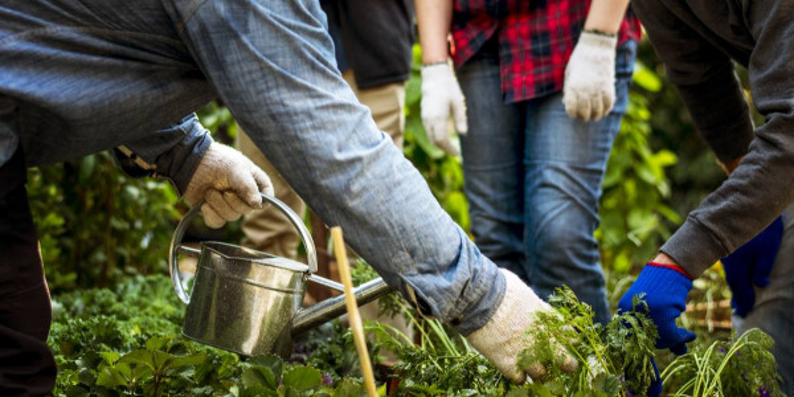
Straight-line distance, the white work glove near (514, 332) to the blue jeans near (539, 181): 60 cm.
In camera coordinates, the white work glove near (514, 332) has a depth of 161 cm.
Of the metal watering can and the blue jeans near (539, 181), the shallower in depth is the metal watering can.
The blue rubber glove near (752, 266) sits 218 cm from the camera.
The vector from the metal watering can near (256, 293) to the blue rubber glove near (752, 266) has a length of 90 cm.
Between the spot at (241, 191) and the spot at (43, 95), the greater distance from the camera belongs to the spot at (241, 191).
